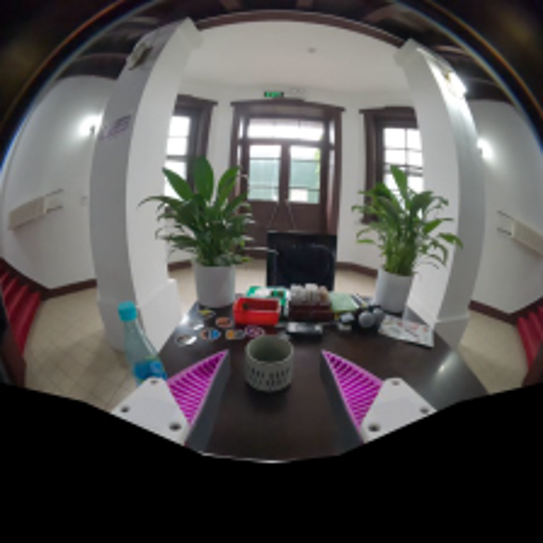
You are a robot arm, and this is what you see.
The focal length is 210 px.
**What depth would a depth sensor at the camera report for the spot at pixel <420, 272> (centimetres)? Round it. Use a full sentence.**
The spot at pixel <420, 272> lies at roughly 128 cm from the camera.

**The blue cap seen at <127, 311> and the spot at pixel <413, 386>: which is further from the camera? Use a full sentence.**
Seen from the camera, of the blue cap seen at <127, 311> and the spot at pixel <413, 386> the further one is the spot at pixel <413, 386>.

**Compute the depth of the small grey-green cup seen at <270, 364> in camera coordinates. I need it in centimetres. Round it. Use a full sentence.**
The small grey-green cup seen at <270, 364> appears at a camera distance of 36 cm.

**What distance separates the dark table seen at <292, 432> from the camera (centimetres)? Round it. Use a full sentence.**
The dark table seen at <292, 432> sits 29 cm from the camera.

